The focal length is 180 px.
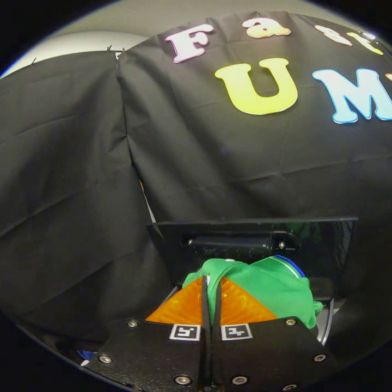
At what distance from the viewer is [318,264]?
0.676 feet

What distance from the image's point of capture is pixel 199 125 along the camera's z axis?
700 millimetres

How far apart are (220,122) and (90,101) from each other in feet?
2.138

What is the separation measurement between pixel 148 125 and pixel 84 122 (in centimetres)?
31.2

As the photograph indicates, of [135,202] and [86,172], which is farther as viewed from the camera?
[135,202]

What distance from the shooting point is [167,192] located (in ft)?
2.604

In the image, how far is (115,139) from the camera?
2.375ft

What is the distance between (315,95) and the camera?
48.1 cm

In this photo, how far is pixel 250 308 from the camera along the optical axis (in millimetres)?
85

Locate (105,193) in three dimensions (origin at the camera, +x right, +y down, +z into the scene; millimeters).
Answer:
(-379, -15, 673)

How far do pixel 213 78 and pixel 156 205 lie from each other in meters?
0.718

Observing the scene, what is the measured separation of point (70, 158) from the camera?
1.913 ft

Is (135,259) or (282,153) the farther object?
(135,259)

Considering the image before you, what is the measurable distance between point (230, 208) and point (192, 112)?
51.2cm

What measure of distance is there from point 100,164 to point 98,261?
461 mm

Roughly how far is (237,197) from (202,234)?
50.0 cm

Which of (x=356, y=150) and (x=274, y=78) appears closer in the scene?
(x=356, y=150)

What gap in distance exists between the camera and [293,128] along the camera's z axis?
22.62 inches

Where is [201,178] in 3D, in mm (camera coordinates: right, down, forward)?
(21, -84, 760)

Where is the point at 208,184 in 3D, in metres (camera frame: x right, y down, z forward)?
(0.052, -0.055, 0.763)

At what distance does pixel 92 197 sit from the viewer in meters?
0.638
